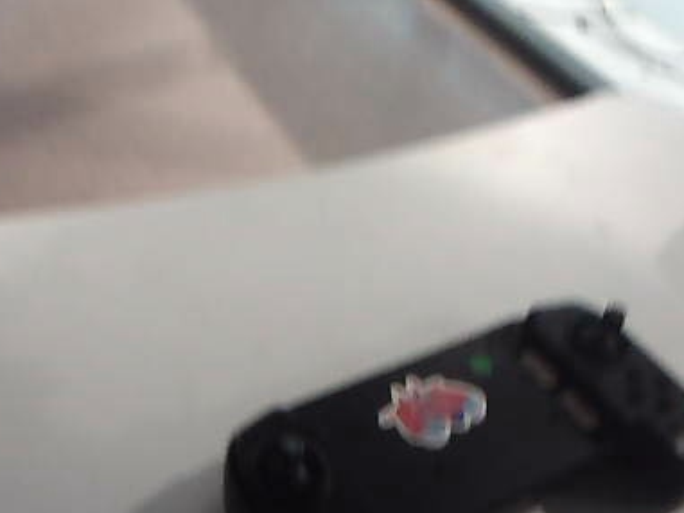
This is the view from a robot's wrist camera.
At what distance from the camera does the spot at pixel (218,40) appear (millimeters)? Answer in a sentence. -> From where the picture was taken, the spot at pixel (218,40) is about 1964mm away.
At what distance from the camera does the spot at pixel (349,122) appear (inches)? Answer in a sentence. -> The estimated depth of the spot at pixel (349,122) from the camera is 70.6in.
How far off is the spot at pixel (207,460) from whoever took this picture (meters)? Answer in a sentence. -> The distance between the lens and the spot at pixel (207,460) is 0.355m.
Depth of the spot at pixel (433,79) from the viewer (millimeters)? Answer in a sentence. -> The estimated depth of the spot at pixel (433,79) from the camera is 1983mm.
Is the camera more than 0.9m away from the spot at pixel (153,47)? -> Yes
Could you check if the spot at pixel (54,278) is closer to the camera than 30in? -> Yes
